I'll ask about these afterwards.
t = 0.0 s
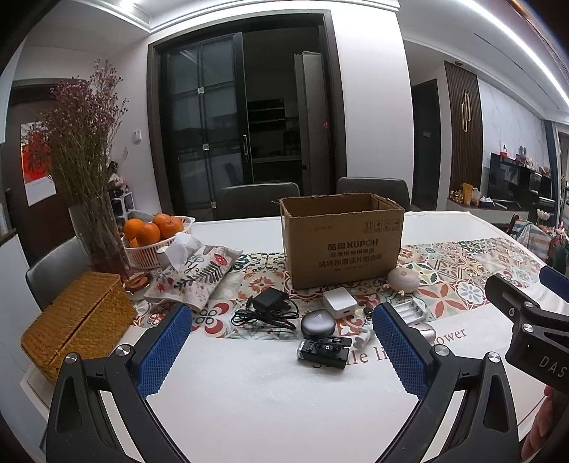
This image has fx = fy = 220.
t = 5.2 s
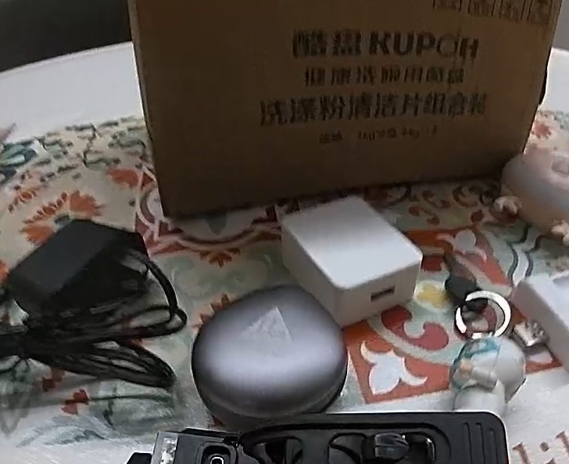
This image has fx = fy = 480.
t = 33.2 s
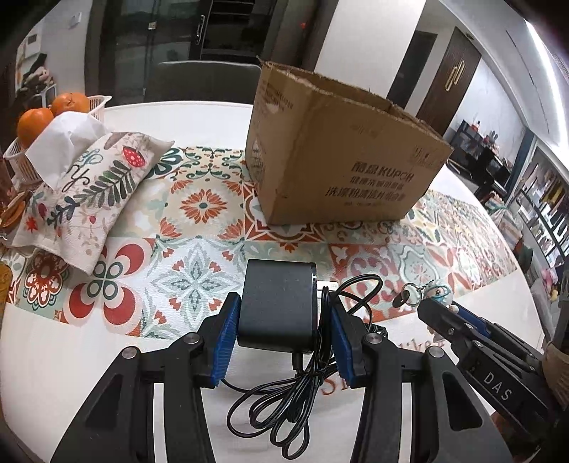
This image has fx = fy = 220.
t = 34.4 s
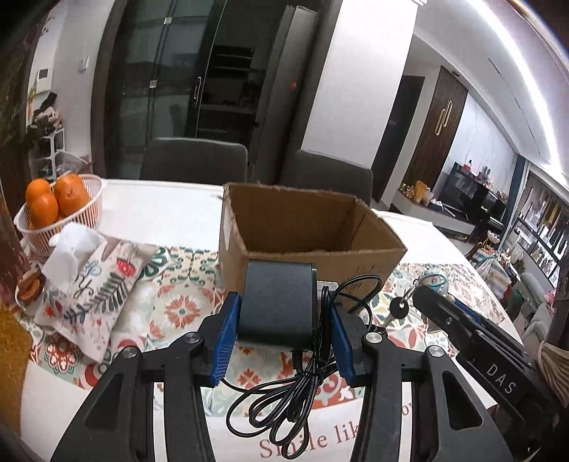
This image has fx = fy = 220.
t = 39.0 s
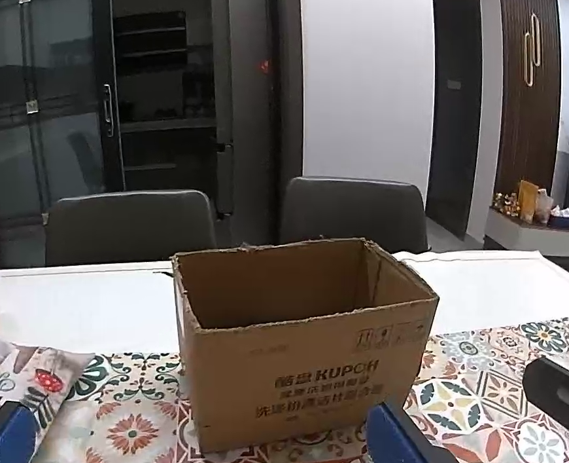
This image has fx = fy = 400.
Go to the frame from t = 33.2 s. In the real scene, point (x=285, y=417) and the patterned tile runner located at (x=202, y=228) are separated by 0.19m, point to point.
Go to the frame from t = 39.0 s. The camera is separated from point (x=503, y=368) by 0.49m.
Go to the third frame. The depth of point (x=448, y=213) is 0.41m.
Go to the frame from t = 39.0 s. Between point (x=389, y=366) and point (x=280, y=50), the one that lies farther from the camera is point (x=280, y=50).
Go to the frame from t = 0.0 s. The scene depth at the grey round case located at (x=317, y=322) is 0.31m.
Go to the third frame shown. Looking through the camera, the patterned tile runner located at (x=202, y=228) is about 0.21m away.
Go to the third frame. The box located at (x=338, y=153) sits 0.18m from the camera.
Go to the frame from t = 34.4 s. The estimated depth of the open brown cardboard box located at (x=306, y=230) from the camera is 0.39m.
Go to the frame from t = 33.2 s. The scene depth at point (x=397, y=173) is 0.22m.
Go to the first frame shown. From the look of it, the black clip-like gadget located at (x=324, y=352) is 0.26m from the camera.
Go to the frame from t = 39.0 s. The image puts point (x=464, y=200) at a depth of 3.14m.
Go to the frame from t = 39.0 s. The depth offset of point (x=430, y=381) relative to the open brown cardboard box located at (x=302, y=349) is 0.14m.
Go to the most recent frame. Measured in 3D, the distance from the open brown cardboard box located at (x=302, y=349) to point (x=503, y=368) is 0.36m.
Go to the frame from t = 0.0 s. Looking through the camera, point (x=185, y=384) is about 0.24m away.
